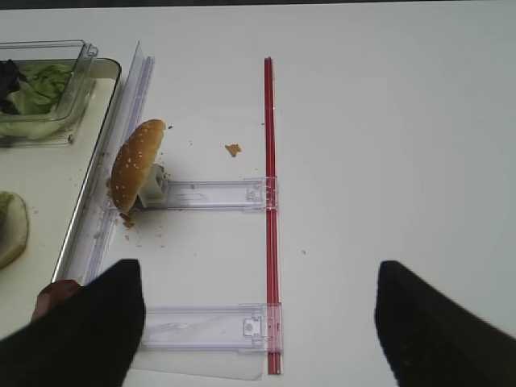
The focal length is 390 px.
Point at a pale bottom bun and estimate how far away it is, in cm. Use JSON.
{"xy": [14, 229], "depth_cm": 37.3}
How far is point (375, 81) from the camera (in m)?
0.51
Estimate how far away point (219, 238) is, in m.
0.38
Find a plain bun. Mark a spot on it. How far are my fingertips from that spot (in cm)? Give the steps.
Where the fingertips would meet: at (259, 290), depth ≈ 11.9 cm
Plain bun: at (139, 151), depth ≈ 33.8 cm
Forward = object depth − fingertip depth = 33.8 − 11.9 = 21.9 cm
Right of the fingertips ≈ -10.4 cm
Down from the fingertips ≈ -5.9 cm
Distance = √(forward² + right² + down²) = √(21.9² + (-10.4)² + (-5.9)²) = 25.0 cm
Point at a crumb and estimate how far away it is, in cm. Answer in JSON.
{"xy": [234, 148], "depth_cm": 44.8}
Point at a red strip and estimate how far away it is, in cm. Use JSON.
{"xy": [272, 281], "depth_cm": 35.2}
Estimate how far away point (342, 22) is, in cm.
59.2
